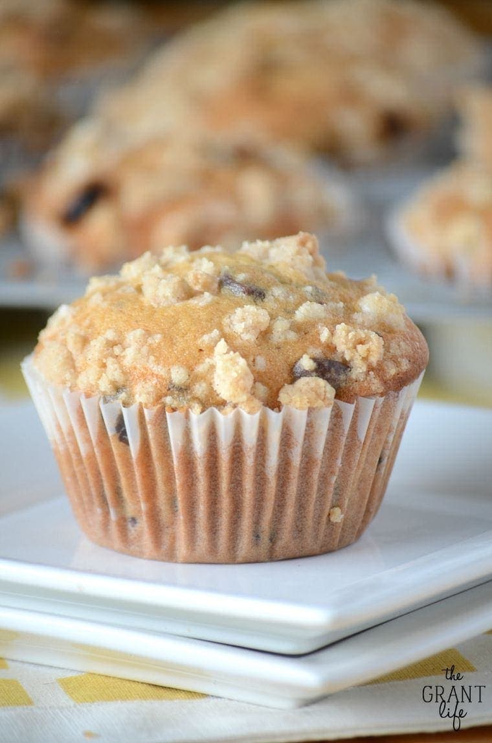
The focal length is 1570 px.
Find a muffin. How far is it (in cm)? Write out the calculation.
Location: (228, 403)
Edges: (44, 420), (417, 382)
Span in the image = √((417 − 44)² + (420 − 382)²) = 375 px
True span ≈ 6.8 cm
Depth = focal length × true span ÷ span in the image = 1570 × 6.8 ÷ 375 = 28.5 cm
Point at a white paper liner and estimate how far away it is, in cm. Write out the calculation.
Location: (221, 475)
Edges: (61, 469), (387, 478)
Span in the image = √((387 − 61)² + (478 − 469)²) = 326 px
True span ≈ 6.0 cm
Depth = focal length × true span ÷ span in the image = 1570 × 6.0 ÷ 326 = 28.9 cm
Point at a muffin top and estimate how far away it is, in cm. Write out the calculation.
Location: (233, 330)
Edges: (40, 333), (417, 330)
Span in the image = √((417 − 40)² + (333 − 330)²) = 377 px
True span ≈ 6.8 cm
Depth = focal length × true span ÷ span in the image = 1570 × 6.8 ÷ 377 = 28.3 cm
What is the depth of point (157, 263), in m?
0.301
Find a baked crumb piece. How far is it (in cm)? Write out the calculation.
Location: (231, 374)
Edges: (221, 339), (239, 402)
Span in the image = √((239 − 221)² + (402 − 339)²) = 66 px
True span ≈ 1.1 cm
Depth = focal length × true span ÷ span in the image = 1570 × 1.1 ÷ 66 = 26.2 cm
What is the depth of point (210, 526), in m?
0.287
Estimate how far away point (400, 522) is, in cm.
30.4
